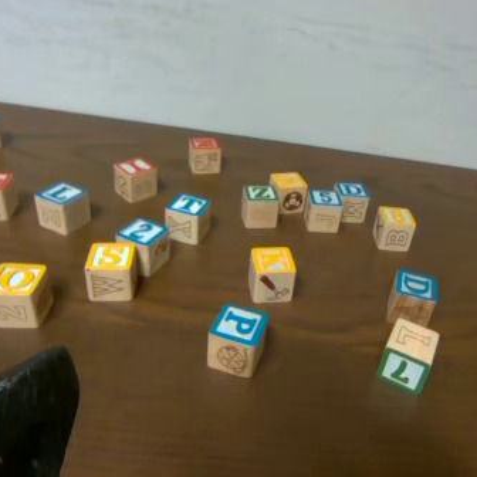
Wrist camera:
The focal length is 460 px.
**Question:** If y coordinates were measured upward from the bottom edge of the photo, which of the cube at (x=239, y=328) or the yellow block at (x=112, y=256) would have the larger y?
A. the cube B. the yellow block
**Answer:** B

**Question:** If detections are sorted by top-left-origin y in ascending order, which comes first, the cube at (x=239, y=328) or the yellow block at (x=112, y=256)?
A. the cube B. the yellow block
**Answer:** B

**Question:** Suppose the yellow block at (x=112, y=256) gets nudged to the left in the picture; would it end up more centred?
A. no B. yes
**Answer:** A

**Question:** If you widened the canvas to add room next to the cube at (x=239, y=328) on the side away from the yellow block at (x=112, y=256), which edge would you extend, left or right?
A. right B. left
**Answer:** A

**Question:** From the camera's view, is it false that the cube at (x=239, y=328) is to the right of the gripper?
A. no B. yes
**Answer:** B

